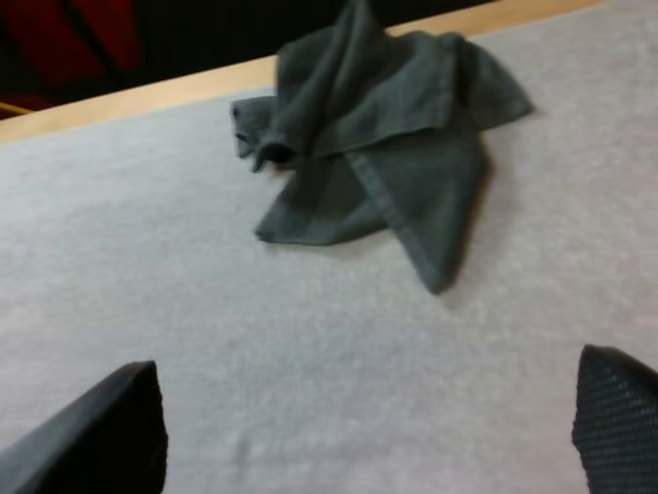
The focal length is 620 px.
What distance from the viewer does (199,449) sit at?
436 millimetres

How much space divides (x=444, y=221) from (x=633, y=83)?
19.9 cm

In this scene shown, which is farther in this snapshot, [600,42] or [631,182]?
[600,42]

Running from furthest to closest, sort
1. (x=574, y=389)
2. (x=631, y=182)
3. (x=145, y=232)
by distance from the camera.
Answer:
(x=145, y=232), (x=631, y=182), (x=574, y=389)

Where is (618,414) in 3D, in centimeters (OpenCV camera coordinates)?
(4.1, 2.3, 9.1)

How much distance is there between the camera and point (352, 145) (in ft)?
1.743

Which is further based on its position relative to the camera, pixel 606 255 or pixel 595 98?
pixel 595 98

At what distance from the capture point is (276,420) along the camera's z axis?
42.8 cm

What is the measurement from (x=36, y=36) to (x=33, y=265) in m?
0.933

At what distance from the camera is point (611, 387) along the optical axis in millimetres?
93

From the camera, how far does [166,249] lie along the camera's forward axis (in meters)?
0.575

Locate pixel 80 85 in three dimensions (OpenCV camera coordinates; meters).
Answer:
(-0.573, -0.383, 1.414)

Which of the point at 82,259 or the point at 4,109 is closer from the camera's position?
the point at 82,259

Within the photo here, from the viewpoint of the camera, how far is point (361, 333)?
1.467ft

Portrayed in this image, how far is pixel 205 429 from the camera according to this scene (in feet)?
1.455

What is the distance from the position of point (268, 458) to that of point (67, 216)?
382 millimetres

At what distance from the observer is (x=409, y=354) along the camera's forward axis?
0.424 meters

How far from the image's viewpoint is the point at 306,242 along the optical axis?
1.693 feet

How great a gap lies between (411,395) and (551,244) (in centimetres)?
14.6

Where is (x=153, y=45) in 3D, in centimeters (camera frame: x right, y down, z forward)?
(-38.7, -44.7, 133.8)

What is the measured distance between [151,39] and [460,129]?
3.344 feet

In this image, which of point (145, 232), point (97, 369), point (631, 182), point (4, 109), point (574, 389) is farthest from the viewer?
point (4, 109)

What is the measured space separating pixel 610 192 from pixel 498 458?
21.0cm
